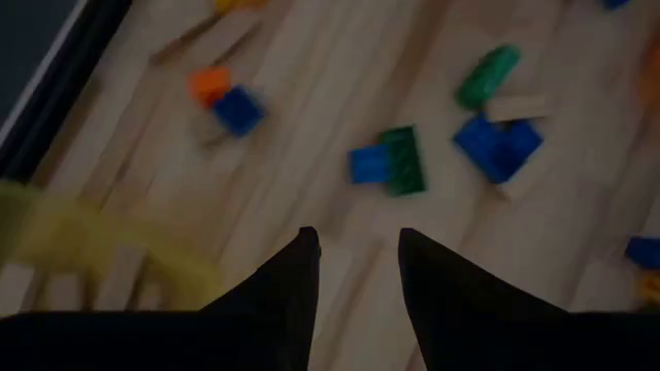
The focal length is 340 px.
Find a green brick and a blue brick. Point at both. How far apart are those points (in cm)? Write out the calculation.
Green brick: at (406, 183), depth ~ 30.7 cm
Blue brick: at (239, 111), depth ~ 28.1 cm
Offset in the image plane ~ 15.8 cm
Depth offset = 30.7 - 28.1 = 2.6 cm
Straight-line distance = sqrt(offset in the image plane**2 + depth offset**2) = sqrt(15.8**2 + 2.6**2) = 16.0 cm
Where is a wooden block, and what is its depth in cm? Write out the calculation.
Pixel: (116, 290)
Edges: (106, 275), (133, 284)
Size in the image = sqrt((133 - 106)**2 + (284 - 275)**2) = 28 px
True size ~ 2.5 cm
Distance = focal length * true size / size in the image = 340 * 2.5 / 28 = 30.4 cm
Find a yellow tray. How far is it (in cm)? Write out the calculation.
Pixel: (58, 237)
Edges: (92, 296), (117, 219)
Size in the image = sqrt((117 - 92)**2 + (296 - 219)**2) = 81 px
True size ~ 6.9 cm
Distance = focal length * true size / size in the image = 340 * 6.9 / 81 = 29.0 cm
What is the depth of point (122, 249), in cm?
28.6
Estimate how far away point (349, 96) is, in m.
0.329
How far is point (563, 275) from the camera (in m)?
0.345
